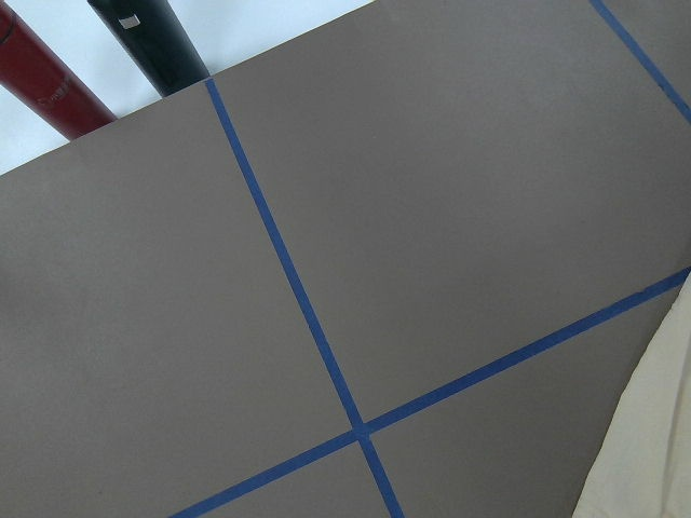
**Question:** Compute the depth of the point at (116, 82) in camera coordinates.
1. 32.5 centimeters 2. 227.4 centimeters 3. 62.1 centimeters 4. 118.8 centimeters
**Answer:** 3

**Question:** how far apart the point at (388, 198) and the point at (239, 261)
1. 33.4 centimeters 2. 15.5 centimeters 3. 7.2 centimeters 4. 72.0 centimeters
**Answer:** 2

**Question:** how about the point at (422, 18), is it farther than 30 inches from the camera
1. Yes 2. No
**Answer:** 2

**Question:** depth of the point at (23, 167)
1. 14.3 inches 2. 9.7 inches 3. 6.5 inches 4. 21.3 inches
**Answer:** 4

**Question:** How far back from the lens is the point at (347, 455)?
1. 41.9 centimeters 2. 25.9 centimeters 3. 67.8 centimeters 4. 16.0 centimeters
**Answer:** 1

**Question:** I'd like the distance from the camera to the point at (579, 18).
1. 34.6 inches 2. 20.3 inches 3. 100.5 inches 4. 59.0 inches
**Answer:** 2

